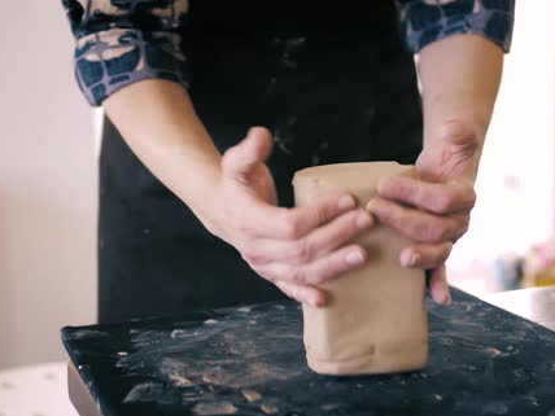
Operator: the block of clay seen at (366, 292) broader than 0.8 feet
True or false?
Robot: False.
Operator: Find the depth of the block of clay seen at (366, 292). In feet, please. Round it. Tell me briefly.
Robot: Measured from the camera, the block of clay seen at (366, 292) is 4 feet away.
